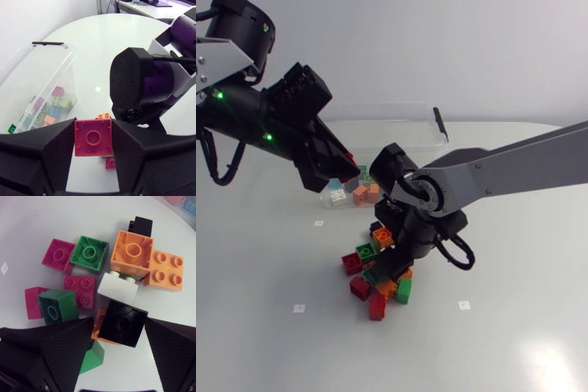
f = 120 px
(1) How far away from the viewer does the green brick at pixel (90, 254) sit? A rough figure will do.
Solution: 130 millimeters
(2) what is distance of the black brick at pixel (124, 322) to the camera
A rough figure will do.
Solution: 102 millimeters
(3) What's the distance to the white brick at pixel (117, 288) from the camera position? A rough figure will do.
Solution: 104 millimeters
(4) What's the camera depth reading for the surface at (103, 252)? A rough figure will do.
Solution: 127 millimeters
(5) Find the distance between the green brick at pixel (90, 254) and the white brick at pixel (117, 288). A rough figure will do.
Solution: 52 millimeters
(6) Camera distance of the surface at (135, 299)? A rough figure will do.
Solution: 133 millimeters
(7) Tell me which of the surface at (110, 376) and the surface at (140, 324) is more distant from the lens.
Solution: the surface at (110, 376)
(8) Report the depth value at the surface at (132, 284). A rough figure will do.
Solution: 103 millimeters
